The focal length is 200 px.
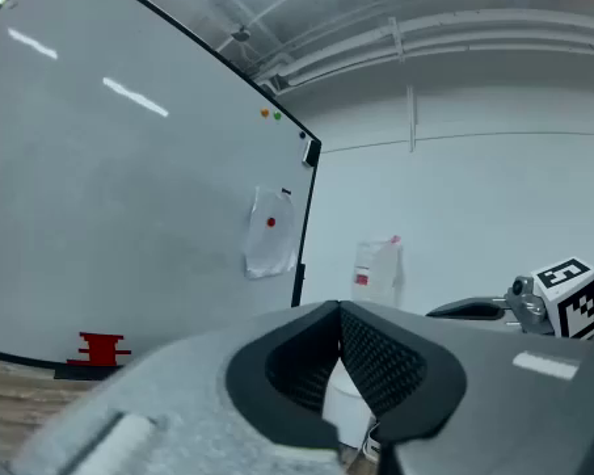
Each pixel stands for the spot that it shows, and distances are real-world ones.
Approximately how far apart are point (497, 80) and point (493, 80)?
0.034 metres

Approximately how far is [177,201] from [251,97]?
415mm

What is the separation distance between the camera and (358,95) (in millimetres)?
1628

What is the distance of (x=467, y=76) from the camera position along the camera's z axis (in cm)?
90.6

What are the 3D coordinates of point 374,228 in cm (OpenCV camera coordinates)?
(55.3, -5.3, 135.2)

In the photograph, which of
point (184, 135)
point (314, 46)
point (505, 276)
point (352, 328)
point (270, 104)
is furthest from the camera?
point (314, 46)

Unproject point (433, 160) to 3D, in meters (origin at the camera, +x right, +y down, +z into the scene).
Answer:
(0.956, -0.531, 1.115)

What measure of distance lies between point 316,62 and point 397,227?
5.459 ft

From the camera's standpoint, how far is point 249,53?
1790mm

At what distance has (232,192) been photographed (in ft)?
1.965

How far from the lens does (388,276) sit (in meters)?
1.076

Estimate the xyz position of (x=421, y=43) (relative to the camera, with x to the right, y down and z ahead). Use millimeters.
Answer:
(851, -1408, 837)

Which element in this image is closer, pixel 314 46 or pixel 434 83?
pixel 434 83

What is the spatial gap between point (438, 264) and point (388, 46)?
1.698 m

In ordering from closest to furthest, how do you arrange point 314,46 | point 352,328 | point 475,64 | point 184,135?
1. point 352,328
2. point 184,135
3. point 475,64
4. point 314,46

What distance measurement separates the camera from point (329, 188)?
1682 millimetres

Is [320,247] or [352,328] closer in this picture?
[352,328]

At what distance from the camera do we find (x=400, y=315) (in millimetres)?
88

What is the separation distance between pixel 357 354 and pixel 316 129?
2.215 metres

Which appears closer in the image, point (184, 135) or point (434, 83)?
point (184, 135)

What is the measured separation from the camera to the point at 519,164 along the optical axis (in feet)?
2.329

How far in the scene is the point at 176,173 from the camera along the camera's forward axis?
0.473m

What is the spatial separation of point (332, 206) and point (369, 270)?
71.8 cm
